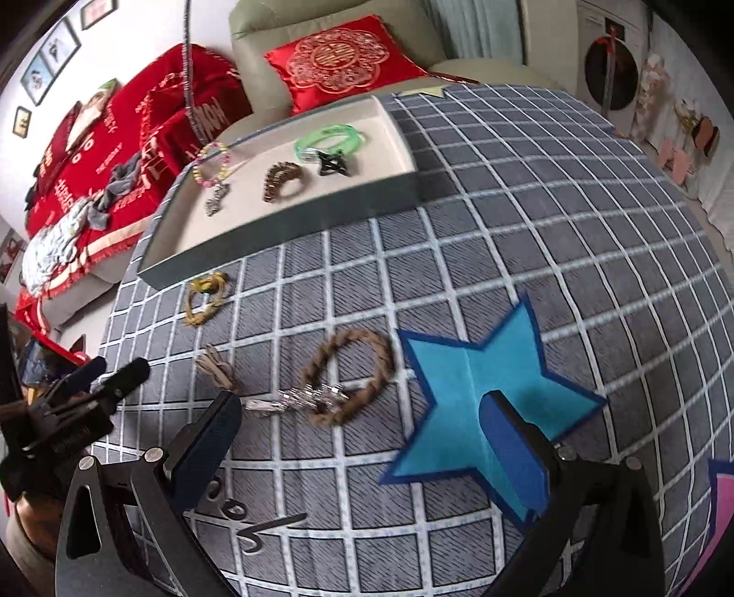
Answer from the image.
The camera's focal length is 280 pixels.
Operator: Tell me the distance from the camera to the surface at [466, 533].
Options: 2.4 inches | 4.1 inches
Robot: 4.1 inches
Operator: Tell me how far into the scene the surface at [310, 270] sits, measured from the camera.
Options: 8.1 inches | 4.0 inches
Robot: 8.1 inches
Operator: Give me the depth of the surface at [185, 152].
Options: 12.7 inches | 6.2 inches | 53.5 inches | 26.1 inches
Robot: 26.1 inches
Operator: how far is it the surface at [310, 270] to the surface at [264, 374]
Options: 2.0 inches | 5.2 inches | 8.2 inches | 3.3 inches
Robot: 3.3 inches
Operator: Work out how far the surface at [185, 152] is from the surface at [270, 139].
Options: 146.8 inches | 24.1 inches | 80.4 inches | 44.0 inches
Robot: 24.1 inches
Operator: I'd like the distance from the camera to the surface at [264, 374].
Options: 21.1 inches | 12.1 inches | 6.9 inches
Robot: 6.9 inches
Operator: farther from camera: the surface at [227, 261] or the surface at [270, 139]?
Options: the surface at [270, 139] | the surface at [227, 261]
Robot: the surface at [270, 139]
